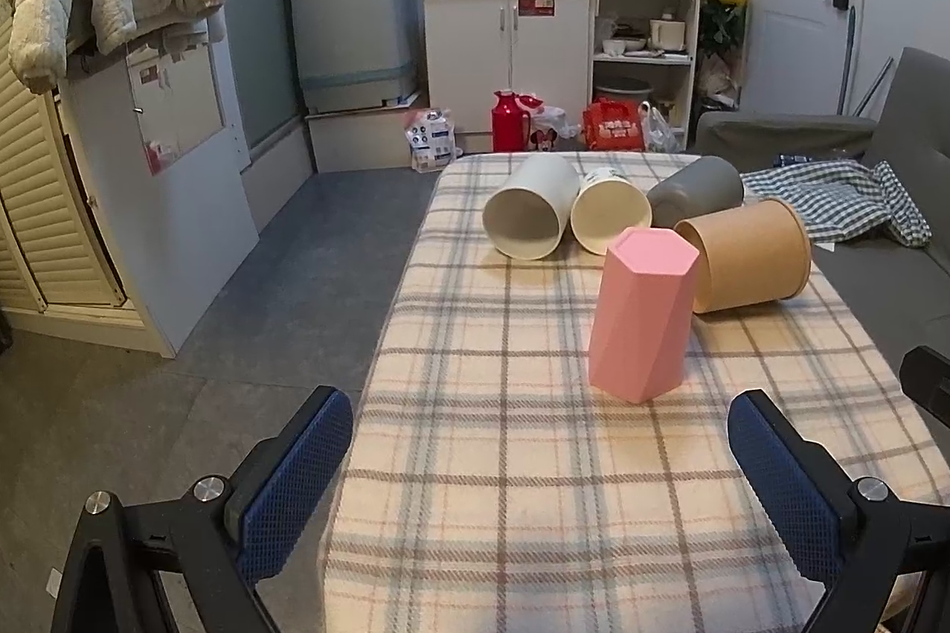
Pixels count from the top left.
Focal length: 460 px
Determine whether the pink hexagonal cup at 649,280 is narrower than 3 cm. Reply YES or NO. NO
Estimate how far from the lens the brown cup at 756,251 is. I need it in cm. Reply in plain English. Its depth is about 30.7 cm.
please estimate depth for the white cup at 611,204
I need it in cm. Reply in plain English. 40.0 cm from the camera.
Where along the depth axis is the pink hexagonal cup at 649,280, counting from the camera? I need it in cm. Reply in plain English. I'd estimate 23.6 cm.
